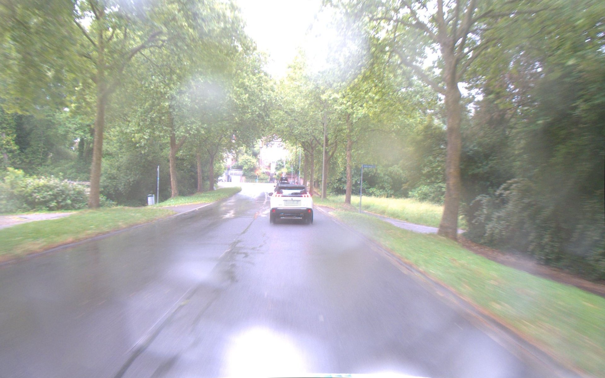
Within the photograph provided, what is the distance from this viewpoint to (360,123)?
3867 cm

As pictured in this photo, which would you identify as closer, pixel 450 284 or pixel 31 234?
pixel 450 284

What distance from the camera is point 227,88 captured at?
38672mm

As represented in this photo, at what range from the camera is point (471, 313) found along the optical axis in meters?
6.20

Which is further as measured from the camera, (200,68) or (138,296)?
(200,68)

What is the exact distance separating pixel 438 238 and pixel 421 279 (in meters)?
7.31

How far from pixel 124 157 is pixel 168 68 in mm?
18880

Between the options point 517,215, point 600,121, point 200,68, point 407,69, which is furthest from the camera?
point 200,68

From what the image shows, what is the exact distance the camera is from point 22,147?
6506 centimetres

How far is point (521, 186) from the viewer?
825 inches

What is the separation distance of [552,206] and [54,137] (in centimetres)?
6571

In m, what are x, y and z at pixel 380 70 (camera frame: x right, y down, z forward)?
(3.37, -5.06, 23.35)

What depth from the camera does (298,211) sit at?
19736 millimetres

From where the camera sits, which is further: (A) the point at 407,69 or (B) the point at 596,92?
(A) the point at 407,69

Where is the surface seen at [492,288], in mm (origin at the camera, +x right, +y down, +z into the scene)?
(2587, 1370, 7118)

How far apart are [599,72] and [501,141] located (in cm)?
1340

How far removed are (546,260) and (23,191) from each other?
111ft

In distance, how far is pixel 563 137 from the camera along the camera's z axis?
15.7 m

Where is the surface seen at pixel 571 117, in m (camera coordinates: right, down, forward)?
(8.04, -1.97, 15.48)

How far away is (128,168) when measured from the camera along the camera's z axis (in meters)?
47.2

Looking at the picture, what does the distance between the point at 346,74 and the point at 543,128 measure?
7963mm

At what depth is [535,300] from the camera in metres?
6.58

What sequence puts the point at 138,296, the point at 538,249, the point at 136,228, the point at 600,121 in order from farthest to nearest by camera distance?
1. the point at 538,249
2. the point at 136,228
3. the point at 600,121
4. the point at 138,296
